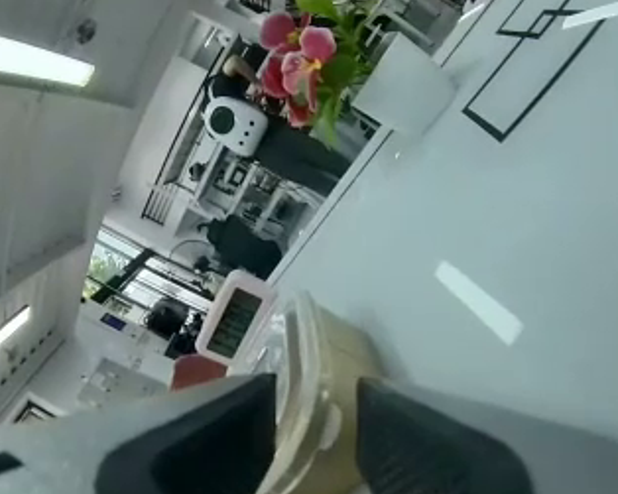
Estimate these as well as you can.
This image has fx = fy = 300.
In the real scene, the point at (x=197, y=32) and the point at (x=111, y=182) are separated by 4.9 m, point to point.
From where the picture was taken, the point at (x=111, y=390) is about 3.5 m away.
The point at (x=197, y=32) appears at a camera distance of 5.8 m.
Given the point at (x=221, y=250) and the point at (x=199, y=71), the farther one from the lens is the point at (x=199, y=71).
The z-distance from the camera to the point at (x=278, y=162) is 2.0 m.
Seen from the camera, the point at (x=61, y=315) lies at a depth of 3.6 m.
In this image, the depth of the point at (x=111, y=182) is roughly 3.4 m.
